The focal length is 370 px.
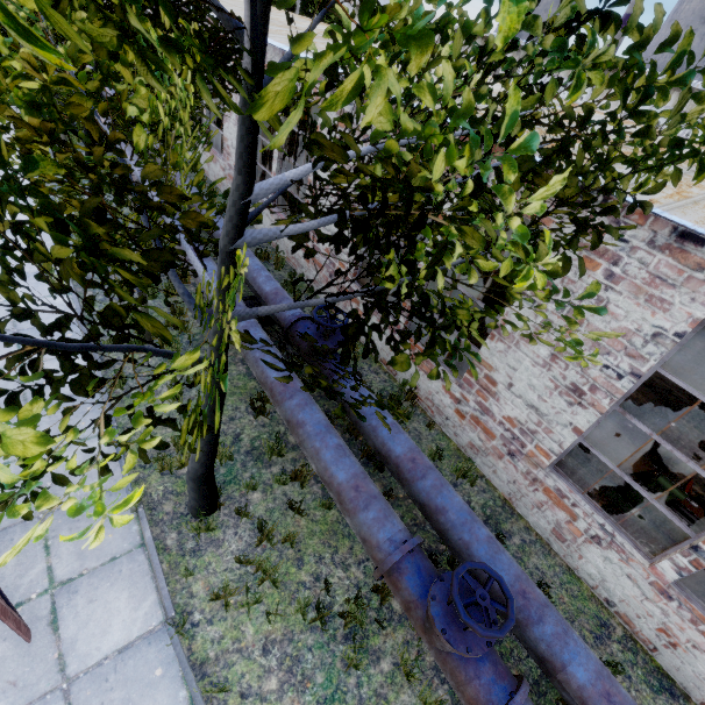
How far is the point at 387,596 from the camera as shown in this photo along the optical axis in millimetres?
4905

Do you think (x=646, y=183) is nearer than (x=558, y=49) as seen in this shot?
No

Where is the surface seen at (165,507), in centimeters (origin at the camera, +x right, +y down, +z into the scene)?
(-268, 222, 532)

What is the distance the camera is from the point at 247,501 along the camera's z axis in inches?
224

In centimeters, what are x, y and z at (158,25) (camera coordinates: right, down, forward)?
(-327, -552, 622)

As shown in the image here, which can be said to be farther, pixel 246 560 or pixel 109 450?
pixel 109 450

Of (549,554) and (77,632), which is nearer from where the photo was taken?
(77,632)

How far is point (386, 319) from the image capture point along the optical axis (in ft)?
7.65

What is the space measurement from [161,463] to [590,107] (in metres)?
6.24

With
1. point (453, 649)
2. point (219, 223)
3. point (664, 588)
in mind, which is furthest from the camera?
point (219, 223)

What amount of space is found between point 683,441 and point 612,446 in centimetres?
387

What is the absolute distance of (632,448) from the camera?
24.6ft

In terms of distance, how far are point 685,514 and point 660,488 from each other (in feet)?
1.67

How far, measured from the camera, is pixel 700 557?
476 centimetres

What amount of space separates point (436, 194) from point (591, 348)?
418 cm

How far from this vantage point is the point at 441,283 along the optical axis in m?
2.51

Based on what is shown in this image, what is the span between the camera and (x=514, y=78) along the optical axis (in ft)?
6.66

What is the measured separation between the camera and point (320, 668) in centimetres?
444

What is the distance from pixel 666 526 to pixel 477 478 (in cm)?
293

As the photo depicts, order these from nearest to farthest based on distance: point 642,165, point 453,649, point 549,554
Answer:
point 642,165
point 453,649
point 549,554

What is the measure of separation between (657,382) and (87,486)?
565 inches

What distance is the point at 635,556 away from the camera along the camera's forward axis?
5386mm

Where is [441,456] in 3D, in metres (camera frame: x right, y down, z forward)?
(1.69, 1.98, 7.10)
